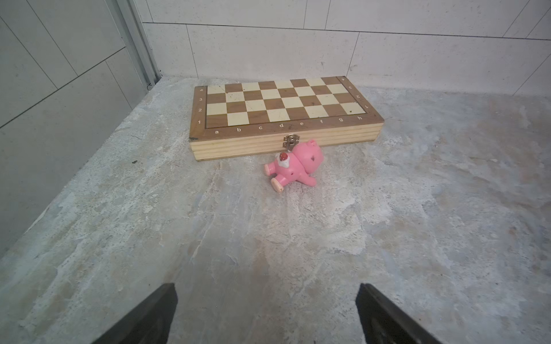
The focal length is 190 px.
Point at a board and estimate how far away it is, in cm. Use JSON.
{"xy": [244, 116], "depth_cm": 24.7}
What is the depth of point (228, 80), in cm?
38.9
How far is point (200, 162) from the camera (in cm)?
24.0
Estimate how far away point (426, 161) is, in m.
0.248
